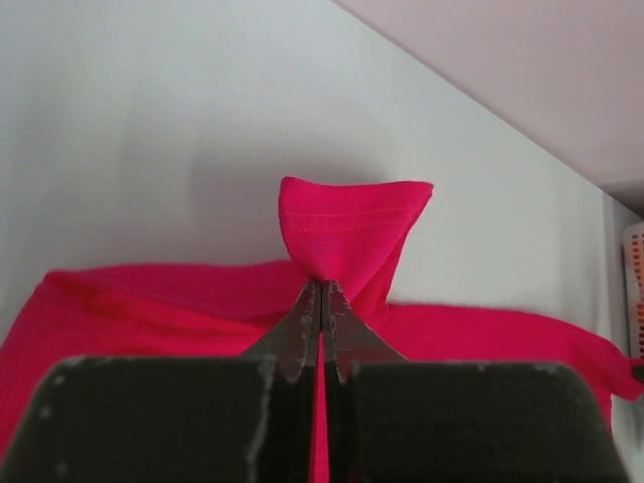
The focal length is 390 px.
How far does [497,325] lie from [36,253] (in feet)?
1.19

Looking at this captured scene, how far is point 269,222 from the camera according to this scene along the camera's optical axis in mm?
244

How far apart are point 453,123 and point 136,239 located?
301 mm

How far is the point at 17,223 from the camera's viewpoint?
0.17 meters

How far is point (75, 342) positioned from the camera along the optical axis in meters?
0.18

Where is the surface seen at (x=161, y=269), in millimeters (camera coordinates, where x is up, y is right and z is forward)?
(-16, -84, 203)

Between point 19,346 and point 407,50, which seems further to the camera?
point 407,50

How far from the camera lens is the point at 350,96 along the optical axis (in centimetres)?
30.0

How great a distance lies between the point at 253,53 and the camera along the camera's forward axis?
25.3 centimetres

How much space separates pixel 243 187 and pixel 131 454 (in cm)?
21.4

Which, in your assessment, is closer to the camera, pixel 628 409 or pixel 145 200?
pixel 145 200

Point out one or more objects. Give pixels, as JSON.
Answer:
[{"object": "sleeve", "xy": [347, 226]}]

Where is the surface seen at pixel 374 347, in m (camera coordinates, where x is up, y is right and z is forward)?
(-0.024, 0.011, 0.085)

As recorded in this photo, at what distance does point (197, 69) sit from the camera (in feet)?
0.75

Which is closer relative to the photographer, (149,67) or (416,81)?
(149,67)

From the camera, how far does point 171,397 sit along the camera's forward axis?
33 mm

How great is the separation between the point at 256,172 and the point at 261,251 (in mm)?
48

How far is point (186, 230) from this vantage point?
21.4 centimetres
